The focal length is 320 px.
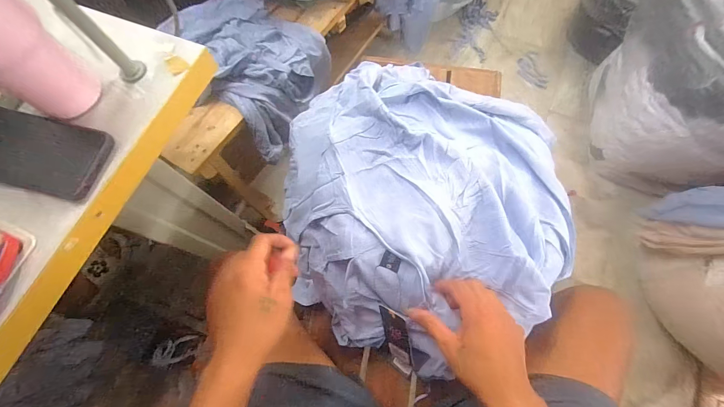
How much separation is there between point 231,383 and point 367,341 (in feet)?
0.766

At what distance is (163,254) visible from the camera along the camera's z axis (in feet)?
3.541

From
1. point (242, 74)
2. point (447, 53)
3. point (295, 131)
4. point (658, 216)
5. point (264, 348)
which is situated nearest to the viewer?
point (264, 348)

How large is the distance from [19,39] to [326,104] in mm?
355

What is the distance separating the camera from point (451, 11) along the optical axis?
1318 mm

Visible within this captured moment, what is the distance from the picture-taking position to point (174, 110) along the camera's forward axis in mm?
382

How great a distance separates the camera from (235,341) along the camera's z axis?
1.038ft

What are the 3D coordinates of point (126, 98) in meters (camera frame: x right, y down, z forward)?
(-0.280, -0.125, 0.377)

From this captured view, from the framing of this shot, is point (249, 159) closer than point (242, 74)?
No

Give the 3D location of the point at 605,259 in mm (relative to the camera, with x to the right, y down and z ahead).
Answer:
(796, 183, 1035)

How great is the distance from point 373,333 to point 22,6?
532 millimetres

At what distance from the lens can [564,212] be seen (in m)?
0.461

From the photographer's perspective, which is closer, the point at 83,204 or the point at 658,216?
the point at 83,204

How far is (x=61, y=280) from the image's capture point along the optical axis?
32.5cm

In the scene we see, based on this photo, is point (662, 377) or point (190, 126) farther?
point (662, 377)

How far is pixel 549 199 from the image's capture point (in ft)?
1.528

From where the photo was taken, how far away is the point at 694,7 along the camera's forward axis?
2.567 feet

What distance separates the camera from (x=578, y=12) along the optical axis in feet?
4.136

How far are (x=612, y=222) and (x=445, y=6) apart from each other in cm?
103.2

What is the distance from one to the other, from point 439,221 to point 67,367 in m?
0.890

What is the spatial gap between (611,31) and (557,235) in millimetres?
1117

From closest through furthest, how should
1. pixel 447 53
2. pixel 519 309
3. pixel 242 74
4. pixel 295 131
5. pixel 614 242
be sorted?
pixel 519 309 → pixel 295 131 → pixel 242 74 → pixel 614 242 → pixel 447 53

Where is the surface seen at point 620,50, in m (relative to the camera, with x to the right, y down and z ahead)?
(0.846, -0.503, 1.038)
